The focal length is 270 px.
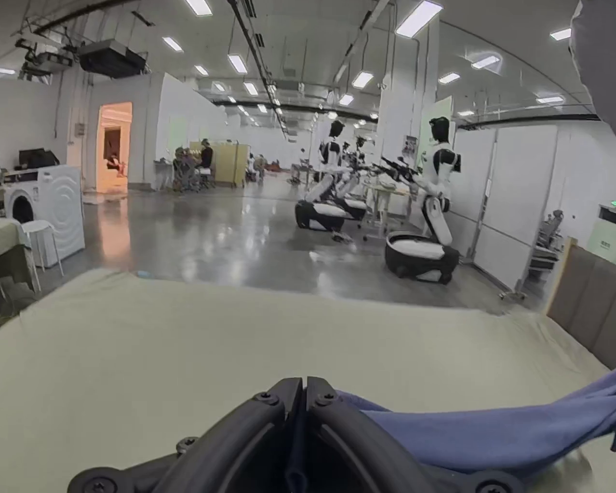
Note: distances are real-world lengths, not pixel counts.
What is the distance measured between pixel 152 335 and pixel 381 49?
8211 mm

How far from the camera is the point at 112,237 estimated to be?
104.67 inches

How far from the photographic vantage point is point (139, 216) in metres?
3.741

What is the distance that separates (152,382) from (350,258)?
258.5cm

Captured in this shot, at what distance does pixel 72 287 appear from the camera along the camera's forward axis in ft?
2.306

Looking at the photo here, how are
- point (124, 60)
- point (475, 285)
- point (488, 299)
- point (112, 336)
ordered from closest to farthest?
point (112, 336), point (488, 299), point (475, 285), point (124, 60)

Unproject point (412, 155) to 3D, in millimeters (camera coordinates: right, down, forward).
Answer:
(2203, -1932, 5330)

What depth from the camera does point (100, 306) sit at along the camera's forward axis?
0.638 m

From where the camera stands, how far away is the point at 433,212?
7.971ft

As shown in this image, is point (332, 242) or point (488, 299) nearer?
point (488, 299)

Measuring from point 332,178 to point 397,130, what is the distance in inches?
111.42

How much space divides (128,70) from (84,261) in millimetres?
5941

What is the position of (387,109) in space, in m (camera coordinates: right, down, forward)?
(1.745, -3.007, 5.396)

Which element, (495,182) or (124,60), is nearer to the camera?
(495,182)

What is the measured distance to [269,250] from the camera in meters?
2.921

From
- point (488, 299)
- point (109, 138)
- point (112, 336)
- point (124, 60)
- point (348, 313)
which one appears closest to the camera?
point (112, 336)

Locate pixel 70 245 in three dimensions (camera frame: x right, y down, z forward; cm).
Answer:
(-218.0, -4.4, 189.8)

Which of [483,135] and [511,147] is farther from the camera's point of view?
[483,135]

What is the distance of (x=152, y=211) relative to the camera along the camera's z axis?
415.2 cm

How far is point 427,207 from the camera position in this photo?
2.429 meters

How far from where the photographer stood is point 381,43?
5.892 m

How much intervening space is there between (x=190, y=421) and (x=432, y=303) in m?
2.082

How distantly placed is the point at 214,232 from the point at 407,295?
2420 mm
